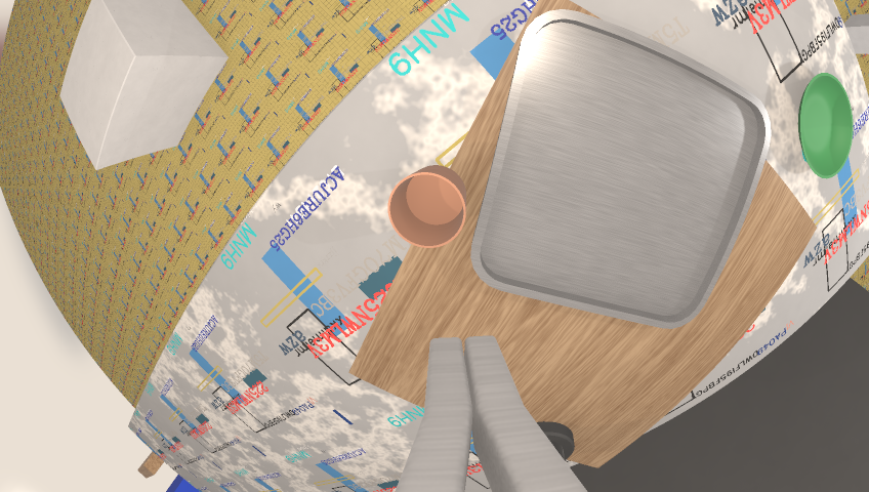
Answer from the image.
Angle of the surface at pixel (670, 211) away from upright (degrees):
90 deg
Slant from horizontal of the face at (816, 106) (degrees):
0 deg
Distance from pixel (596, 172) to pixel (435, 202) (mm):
138 millimetres
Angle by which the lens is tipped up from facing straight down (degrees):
25 deg
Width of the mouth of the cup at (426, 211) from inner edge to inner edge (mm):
54 millimetres
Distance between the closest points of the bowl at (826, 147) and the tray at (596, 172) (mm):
40 millimetres
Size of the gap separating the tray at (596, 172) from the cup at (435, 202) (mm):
13 millimetres
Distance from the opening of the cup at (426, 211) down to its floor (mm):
40 millimetres
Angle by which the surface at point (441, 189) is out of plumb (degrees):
90 deg
